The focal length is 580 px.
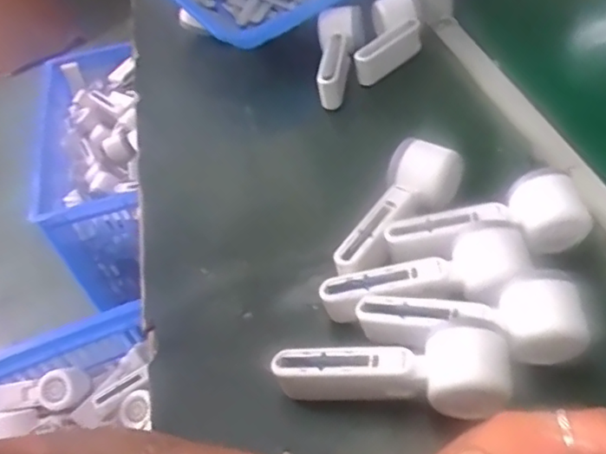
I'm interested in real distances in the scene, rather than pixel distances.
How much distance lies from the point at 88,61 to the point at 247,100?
0.70 meters

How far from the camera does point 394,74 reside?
0.70m

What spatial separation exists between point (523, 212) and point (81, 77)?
1.04m

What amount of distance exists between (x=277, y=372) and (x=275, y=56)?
17.14 inches

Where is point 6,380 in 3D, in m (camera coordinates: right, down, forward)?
(-0.420, 0.221, 0.896)

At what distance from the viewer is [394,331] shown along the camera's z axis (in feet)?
1.42

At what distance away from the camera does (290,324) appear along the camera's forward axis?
0.50 metres

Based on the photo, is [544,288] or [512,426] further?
[544,288]

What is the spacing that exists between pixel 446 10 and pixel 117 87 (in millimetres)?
791

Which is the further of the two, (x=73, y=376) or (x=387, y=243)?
(x=73, y=376)

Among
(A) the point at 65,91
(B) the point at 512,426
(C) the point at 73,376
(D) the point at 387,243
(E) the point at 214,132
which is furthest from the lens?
(A) the point at 65,91

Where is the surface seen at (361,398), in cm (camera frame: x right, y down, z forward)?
(4.4, 12.5, 42.2)

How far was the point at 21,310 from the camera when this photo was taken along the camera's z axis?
1.36 m

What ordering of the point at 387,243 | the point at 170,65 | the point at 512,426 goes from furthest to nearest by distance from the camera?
1. the point at 170,65
2. the point at 387,243
3. the point at 512,426

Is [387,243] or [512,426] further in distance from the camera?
[387,243]

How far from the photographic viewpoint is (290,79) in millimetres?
716

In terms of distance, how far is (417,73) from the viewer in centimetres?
71.3

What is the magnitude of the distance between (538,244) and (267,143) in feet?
1.21

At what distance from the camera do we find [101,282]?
3.871 feet

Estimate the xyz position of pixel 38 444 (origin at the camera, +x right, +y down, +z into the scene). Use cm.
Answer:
(-15.9, 13.3, 37.7)

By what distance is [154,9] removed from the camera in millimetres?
854

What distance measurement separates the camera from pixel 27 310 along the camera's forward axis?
1341 mm

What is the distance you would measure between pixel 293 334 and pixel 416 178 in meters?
0.17
